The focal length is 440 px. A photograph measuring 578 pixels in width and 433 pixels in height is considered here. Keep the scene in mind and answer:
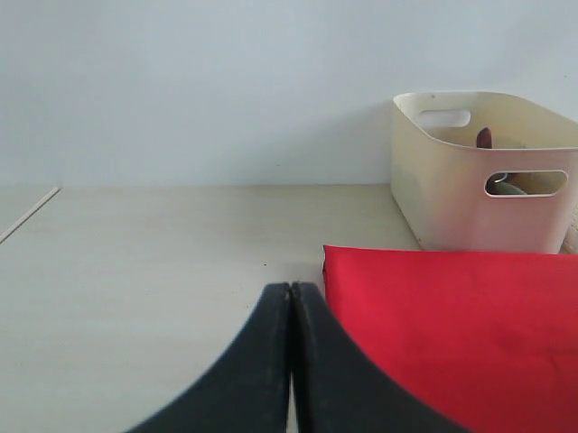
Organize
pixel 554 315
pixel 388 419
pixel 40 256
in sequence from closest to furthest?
1. pixel 388 419
2. pixel 554 315
3. pixel 40 256

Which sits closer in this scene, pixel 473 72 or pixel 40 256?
pixel 40 256

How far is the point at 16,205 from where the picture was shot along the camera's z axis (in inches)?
25.41

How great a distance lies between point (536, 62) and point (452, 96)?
0.12 metres

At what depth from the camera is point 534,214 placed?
48.2 centimetres

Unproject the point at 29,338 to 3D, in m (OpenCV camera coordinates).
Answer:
(-0.234, 0.129, 0.408)

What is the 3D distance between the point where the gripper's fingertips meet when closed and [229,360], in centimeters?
4.3

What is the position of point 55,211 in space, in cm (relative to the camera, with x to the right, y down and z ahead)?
(-32.5, 2.1, 62.9)

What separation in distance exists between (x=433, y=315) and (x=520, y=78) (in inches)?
16.39

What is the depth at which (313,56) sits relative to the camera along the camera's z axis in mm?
620

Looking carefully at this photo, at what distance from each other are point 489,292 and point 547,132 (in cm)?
24.5

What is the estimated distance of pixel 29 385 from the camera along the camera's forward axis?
363mm

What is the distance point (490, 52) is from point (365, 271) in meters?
0.38

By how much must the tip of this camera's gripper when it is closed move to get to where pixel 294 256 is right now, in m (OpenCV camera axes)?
(0.007, 0.039, 0.401)

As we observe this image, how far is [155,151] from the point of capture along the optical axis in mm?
676

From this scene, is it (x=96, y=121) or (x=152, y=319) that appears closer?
(x=152, y=319)

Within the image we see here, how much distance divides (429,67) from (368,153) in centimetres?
14.9

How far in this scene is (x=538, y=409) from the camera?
322 mm

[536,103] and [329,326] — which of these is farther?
[536,103]

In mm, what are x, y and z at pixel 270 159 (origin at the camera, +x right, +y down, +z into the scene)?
(-26, -58, 685)

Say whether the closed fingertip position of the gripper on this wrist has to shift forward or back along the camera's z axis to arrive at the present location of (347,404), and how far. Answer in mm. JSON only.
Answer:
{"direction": "back", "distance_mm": 55}

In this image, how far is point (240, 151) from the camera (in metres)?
0.68

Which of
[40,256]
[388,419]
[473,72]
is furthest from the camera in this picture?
[473,72]

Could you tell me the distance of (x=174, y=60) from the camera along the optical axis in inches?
24.33

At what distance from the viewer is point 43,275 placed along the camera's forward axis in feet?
1.61

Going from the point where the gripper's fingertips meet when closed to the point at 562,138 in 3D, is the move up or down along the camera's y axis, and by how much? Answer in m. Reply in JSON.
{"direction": "up", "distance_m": 0.101}

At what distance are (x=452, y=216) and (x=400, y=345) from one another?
6.92 inches
